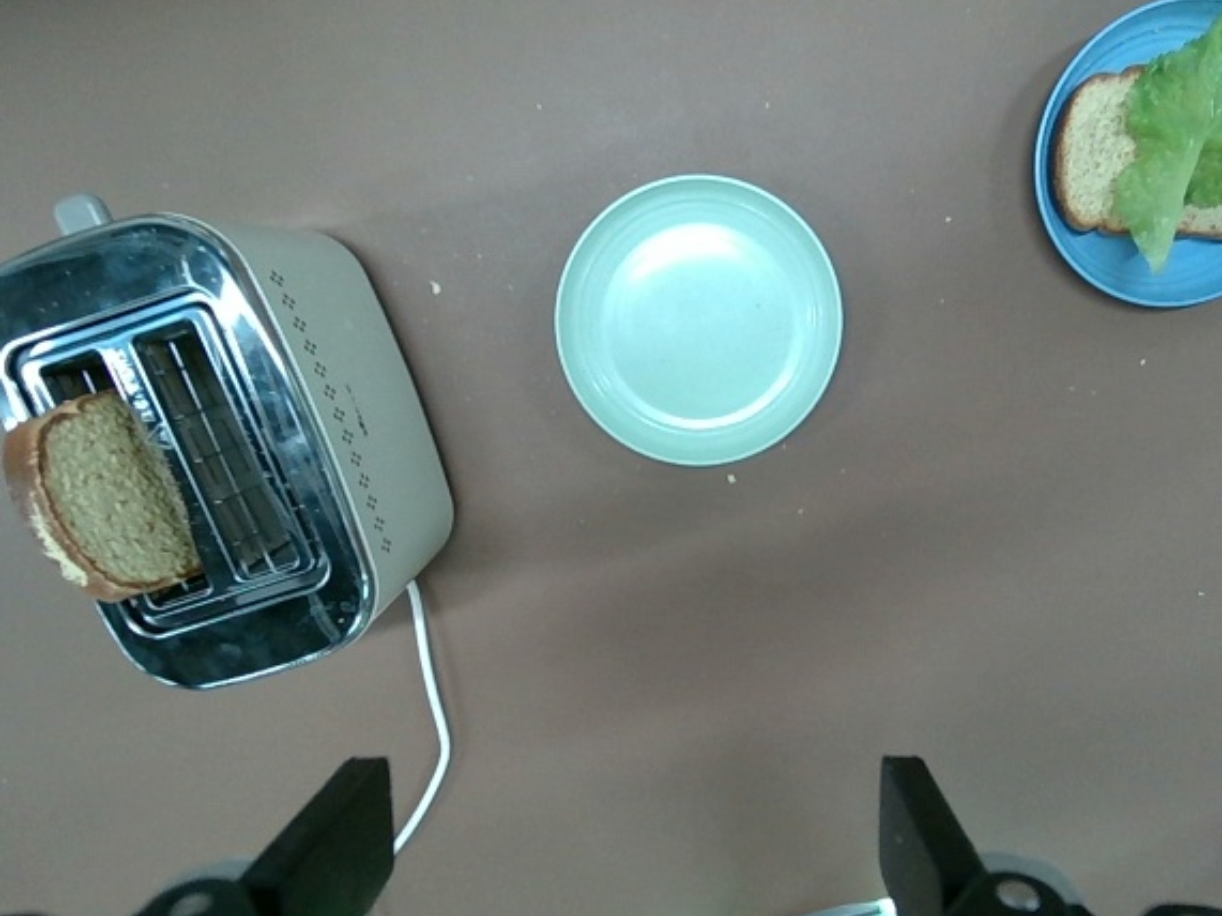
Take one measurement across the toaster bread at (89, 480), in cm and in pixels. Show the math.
Real size ≈ 9.9 cm
Edge pixels: (56, 409), (142, 591)
Size in pixels = sqrt((142 - 56)^2 + (591 - 409)^2) = 201 px
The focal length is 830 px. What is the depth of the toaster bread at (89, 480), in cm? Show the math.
Depth = focal length * real size / size in pixels = 830 * 9.9 / 201 = 40.9 cm
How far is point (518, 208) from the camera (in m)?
0.579
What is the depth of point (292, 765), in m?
0.673
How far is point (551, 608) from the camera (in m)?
0.644
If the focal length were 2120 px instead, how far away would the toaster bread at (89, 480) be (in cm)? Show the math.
Depth = focal length * real size / size in pixels = 2120 * 9.9 / 201 = 104.4 cm
